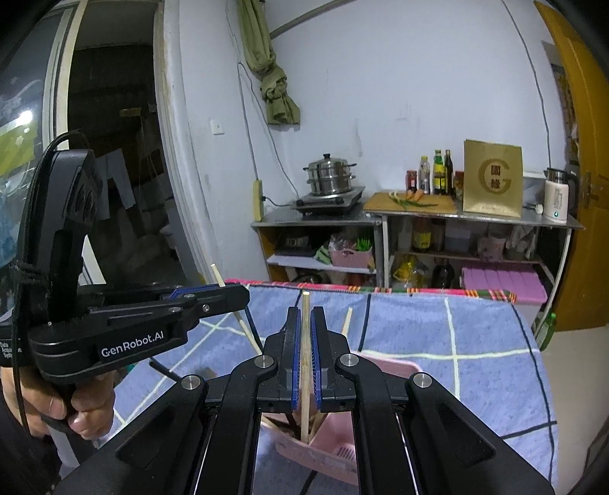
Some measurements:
How far off is the surface at (x=112, y=274) from whoever took this picture, in feet? No need to be exact. Reply in plain English.
I'd say 8 feet.
From the camera, how far is the surface at (x=106, y=203), in feet? No need to be exact. Reply in plain English.
I'd say 6 feet.
Say how far the surface at (x=321, y=429) is from the surface at (x=425, y=272). Give it in feet. No need to be exact. Reply in plain English.
The distance is about 5 feet.
Could you estimate how far the surface at (x=446, y=192) is from the camera, in feet? No need to be exact. Reply in plain English.
Estimated at 4 feet.
Looking at this photo, what's the depth of the surface at (x=372, y=185), in feet? No need to be exact. Reply in plain English.
Looks like 5 feet.
which is nearer, the pink holder near (x=339, y=442) or the surface at (x=452, y=372)
Reply in plain English.
the pink holder near (x=339, y=442)
Quick one: depth of the surface at (x=425, y=272), in feet? No need to be exact. Reply in plain English.
4 feet, roughly.
I'd like to know the distance between the surface at (x=106, y=203) and the surface at (x=452, y=372). Give it in feet. No need to be exact. Reply in plain English.
approx 9 feet
